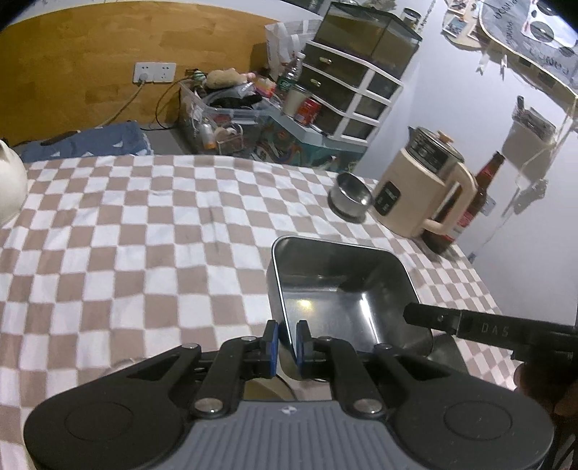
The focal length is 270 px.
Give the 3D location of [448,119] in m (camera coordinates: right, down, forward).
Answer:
(0.494, -0.446, 0.636)

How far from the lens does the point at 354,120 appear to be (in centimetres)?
76.1

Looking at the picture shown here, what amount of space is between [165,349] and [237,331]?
7.9 centimetres

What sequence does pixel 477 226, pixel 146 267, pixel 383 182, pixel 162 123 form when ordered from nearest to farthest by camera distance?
pixel 146 267
pixel 383 182
pixel 477 226
pixel 162 123

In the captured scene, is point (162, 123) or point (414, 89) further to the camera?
point (162, 123)

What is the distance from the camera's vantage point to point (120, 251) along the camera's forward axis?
11.11 inches

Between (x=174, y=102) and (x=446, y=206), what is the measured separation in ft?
3.429

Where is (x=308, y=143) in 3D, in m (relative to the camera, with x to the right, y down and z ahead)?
(0.063, -0.371, 0.770)

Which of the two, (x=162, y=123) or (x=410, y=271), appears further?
(x=162, y=123)

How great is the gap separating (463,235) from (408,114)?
1.443ft

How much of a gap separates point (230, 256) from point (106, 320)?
0.171 m

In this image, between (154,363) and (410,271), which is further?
(410,271)

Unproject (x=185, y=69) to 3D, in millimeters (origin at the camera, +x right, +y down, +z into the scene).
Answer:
(-403, -767, 804)

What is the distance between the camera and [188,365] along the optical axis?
80 millimetres

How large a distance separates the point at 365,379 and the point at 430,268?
491 millimetres

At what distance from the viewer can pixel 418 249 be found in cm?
51.4

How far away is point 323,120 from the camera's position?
30.25 inches

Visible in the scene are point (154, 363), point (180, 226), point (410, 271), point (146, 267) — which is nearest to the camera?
point (154, 363)

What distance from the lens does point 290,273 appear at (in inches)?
8.35

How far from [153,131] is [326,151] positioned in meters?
0.666

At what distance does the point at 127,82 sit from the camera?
710mm

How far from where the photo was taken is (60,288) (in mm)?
219

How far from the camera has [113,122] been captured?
0.797 metres
